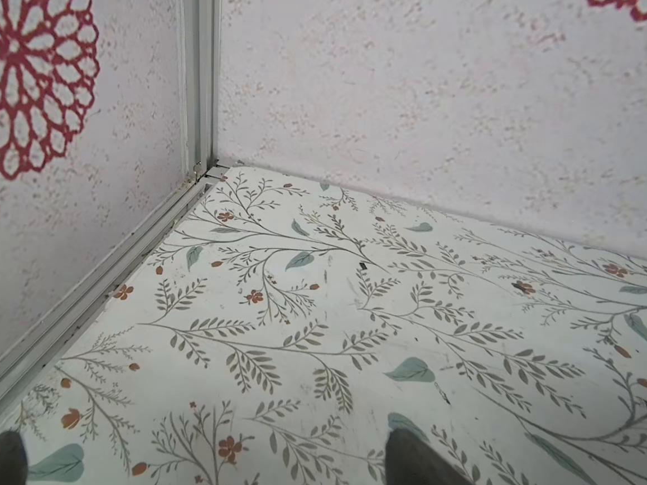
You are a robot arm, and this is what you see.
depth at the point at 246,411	8.7 inches
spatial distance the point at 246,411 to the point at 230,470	1.3 inches
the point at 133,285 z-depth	10.9 inches
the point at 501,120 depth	16.6 inches
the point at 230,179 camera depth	16.2 inches
